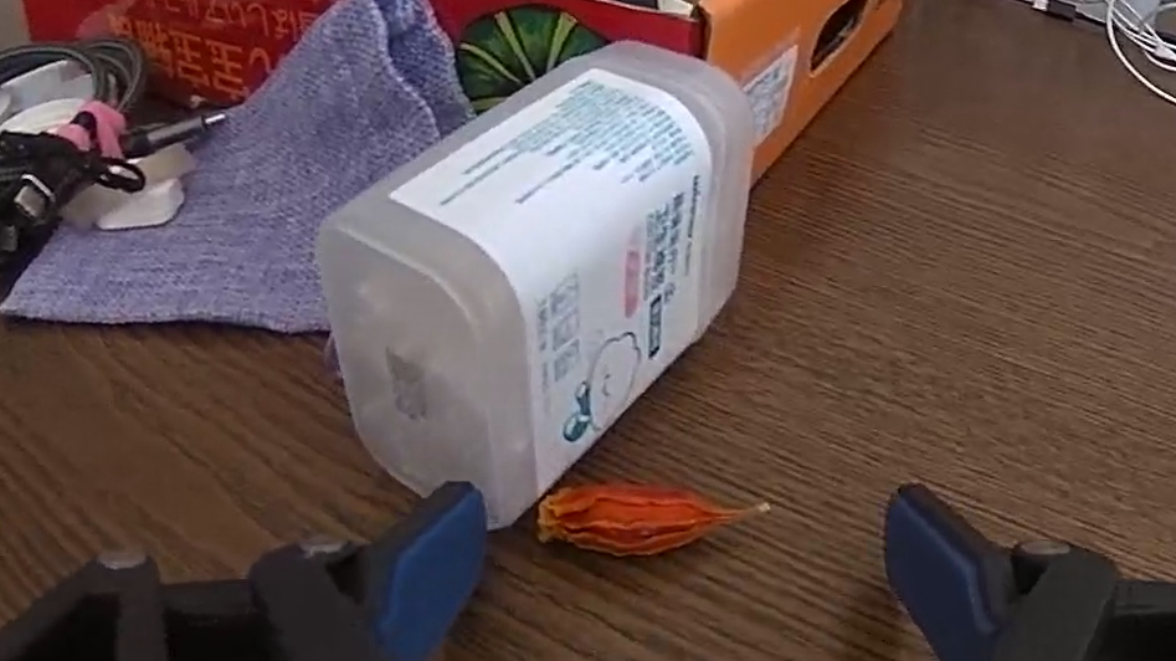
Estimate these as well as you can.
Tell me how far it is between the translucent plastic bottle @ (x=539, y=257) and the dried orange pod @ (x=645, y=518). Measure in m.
About 0.055 metres
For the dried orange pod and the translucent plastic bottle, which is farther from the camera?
The dried orange pod
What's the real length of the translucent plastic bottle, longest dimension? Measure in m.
About 0.099 metres
